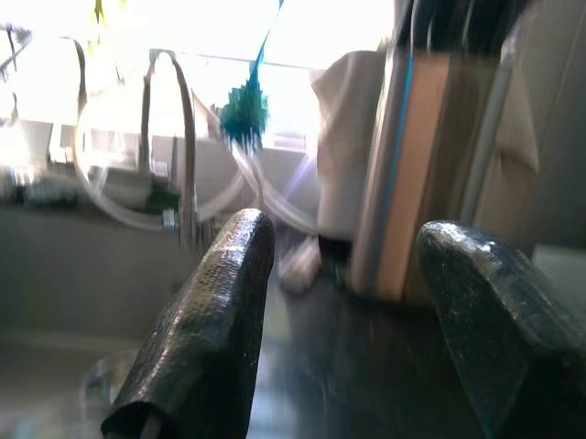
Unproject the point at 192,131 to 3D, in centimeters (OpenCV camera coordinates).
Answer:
(-14.8, -12.3, 54.2)

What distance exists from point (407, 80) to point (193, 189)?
0.343 m

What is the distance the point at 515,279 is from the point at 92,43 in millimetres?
653

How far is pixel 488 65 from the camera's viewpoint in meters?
0.325

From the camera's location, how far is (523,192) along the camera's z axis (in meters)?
0.345

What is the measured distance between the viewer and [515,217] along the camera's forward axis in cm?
35.0

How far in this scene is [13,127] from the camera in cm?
55.6

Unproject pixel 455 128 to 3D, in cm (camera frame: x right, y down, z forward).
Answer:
(14.7, -7.9, 33.4)

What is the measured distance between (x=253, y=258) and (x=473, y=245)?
0.046 m

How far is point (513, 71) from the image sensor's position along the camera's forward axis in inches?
12.90

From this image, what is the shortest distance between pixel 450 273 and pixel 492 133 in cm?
30.1

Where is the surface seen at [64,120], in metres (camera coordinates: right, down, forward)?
(-0.354, -0.147, 0.567)

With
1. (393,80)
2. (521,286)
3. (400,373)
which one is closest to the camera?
(521,286)

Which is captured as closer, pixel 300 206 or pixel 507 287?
pixel 507 287

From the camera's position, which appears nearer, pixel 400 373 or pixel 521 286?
pixel 521 286

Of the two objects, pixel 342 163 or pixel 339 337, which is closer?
pixel 339 337

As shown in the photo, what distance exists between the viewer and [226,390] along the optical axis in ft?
0.191

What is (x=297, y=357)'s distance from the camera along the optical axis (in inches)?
10.88

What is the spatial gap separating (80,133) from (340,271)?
449 mm

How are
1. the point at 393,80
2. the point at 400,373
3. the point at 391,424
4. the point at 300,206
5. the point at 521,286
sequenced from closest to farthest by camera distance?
the point at 521,286
the point at 391,424
the point at 400,373
the point at 393,80
the point at 300,206

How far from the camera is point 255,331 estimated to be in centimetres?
7.2

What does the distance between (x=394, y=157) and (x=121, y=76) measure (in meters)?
0.423

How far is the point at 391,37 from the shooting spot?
1.182 feet
